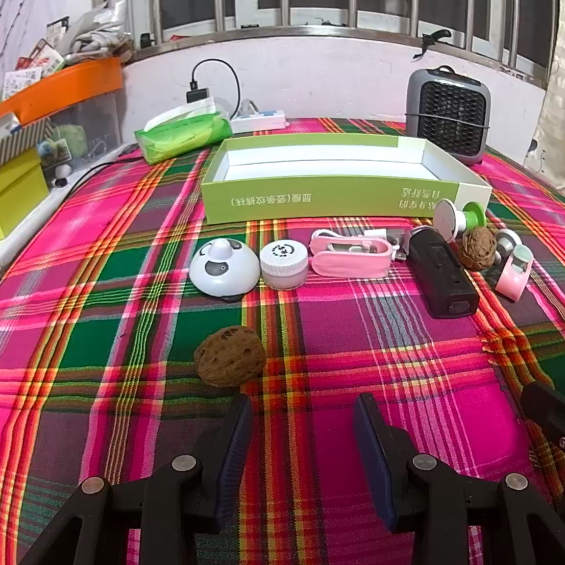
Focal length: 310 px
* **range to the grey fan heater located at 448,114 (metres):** 0.31
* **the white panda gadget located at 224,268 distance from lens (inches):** 7
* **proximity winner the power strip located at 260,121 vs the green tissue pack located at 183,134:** green tissue pack
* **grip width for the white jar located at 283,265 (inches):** 1
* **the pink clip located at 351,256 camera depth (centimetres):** 18
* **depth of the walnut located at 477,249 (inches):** 7
